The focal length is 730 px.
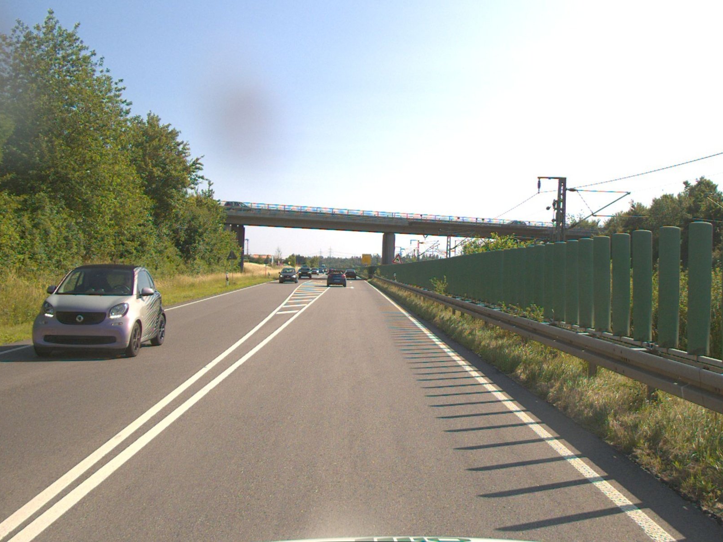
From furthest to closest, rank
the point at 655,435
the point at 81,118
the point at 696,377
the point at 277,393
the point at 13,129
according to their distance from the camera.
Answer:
1. the point at 81,118
2. the point at 13,129
3. the point at 277,393
4. the point at 655,435
5. the point at 696,377

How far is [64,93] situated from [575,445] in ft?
93.4

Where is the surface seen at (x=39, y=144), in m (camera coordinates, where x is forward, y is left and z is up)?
(28.23, 12.37, 4.64)

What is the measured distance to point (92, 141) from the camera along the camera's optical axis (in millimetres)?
30621

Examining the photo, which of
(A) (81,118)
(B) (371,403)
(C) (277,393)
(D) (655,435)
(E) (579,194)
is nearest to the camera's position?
(D) (655,435)

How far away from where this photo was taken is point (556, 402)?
29.2 feet

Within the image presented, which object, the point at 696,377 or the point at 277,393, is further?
the point at 277,393

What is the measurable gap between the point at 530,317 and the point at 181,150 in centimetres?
3786

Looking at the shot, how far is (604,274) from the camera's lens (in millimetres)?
9524

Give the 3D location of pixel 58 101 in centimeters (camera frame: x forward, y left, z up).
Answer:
(3052, 1259, 673)

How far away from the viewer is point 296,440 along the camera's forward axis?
21.9 ft

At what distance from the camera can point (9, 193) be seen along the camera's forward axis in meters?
26.5

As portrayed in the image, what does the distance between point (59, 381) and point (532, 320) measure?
285 inches

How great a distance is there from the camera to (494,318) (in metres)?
15.4

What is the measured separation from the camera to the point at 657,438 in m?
6.49

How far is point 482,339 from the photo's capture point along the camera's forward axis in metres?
14.9

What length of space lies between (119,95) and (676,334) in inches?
1057

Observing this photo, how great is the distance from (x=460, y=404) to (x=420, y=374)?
2537 mm

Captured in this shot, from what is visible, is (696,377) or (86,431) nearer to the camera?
(696,377)

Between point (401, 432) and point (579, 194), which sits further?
point (579, 194)

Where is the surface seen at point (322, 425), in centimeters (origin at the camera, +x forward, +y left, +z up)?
(723, 38, -146)

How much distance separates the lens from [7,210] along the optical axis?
26.2 m

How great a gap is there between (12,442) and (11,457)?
0.56 meters
